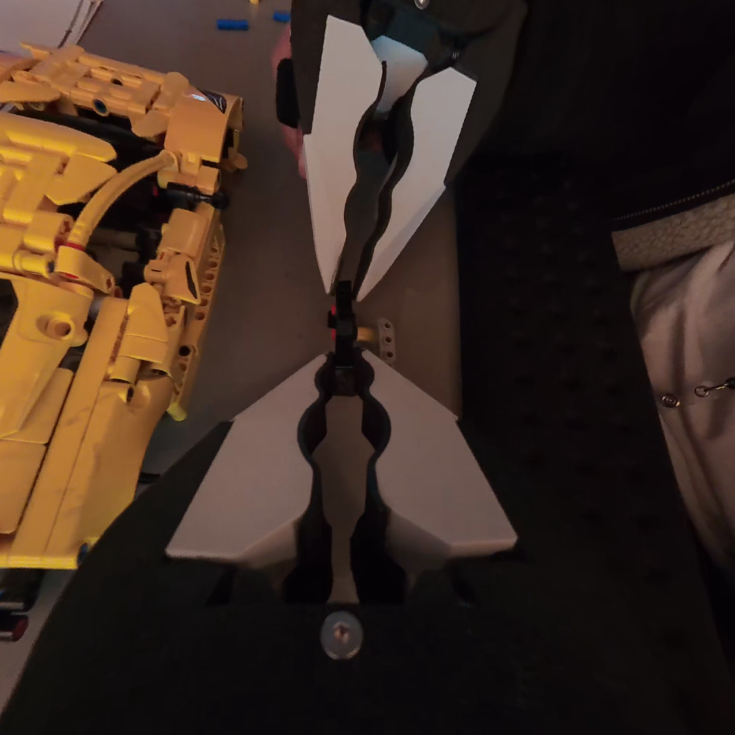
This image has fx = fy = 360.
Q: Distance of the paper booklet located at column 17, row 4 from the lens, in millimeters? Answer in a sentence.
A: In this image, the depth of the paper booklet located at column 17, row 4 is roughly 241 mm.
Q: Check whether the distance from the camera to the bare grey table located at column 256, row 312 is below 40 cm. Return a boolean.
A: True
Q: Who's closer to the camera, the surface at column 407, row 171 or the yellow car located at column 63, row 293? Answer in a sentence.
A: Looking at the surface at column 407, row 171 and the yellow car located at column 63, row 293, what sits nearer the lens is the yellow car located at column 63, row 293.
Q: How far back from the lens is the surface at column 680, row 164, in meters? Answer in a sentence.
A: The distance from the camera to the surface at column 680, row 164 is 0.262 m.
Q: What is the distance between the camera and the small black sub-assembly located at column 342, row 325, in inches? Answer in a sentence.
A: The depth of the small black sub-assembly located at column 342, row 325 is 6.2 in.
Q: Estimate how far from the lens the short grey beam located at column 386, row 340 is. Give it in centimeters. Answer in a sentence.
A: The distance from the camera to the short grey beam located at column 386, row 340 is 19.9 cm.
